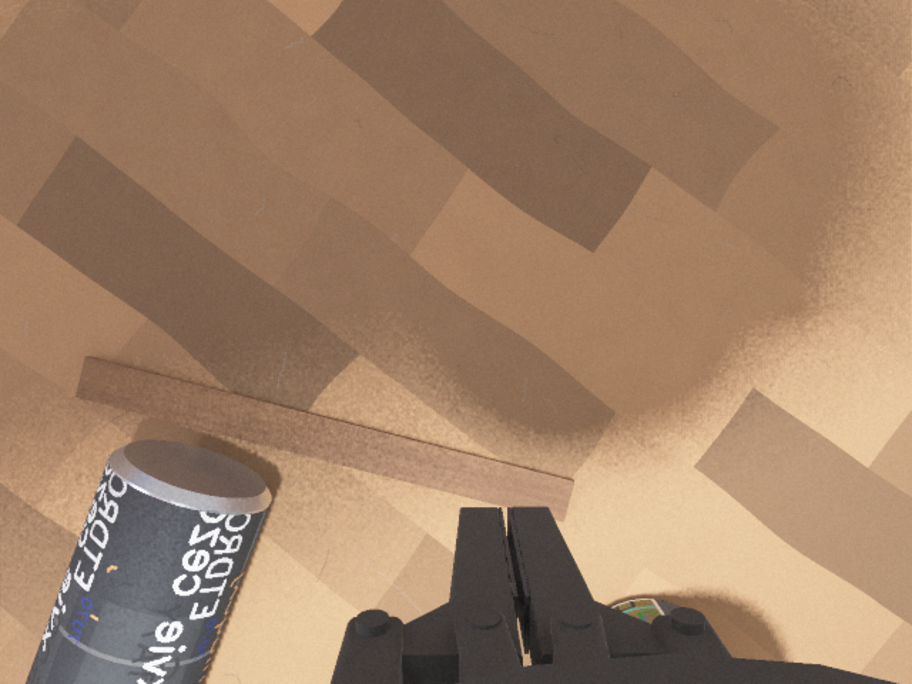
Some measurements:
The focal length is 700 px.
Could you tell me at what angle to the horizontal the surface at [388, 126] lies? 0°
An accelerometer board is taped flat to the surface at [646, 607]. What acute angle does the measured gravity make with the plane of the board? 0°
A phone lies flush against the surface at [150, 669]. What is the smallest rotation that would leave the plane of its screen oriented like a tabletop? 33°
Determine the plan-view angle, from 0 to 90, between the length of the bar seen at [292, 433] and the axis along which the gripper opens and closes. 15°
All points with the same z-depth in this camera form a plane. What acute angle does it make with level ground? 2°
